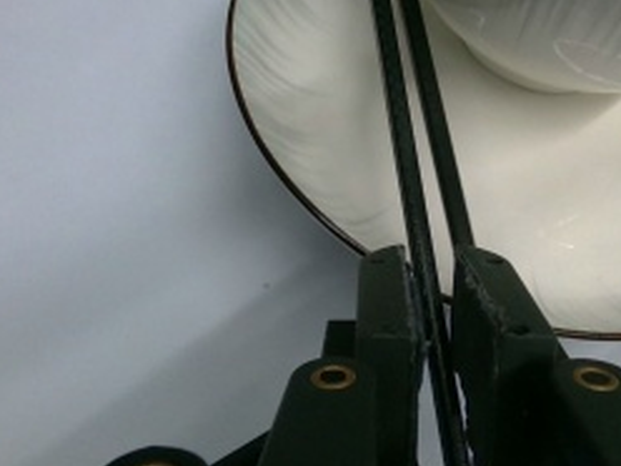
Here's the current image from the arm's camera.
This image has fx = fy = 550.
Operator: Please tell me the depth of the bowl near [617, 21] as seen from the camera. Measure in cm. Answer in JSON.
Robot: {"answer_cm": 11.4}
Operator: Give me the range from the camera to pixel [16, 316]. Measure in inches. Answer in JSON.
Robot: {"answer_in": 5.9}
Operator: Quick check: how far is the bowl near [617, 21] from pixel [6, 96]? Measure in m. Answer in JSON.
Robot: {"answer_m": 0.173}
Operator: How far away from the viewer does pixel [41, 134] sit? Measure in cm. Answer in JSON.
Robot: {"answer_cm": 17.5}
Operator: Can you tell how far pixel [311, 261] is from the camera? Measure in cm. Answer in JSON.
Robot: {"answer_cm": 15.5}
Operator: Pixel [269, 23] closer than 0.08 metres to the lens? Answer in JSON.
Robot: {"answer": false}
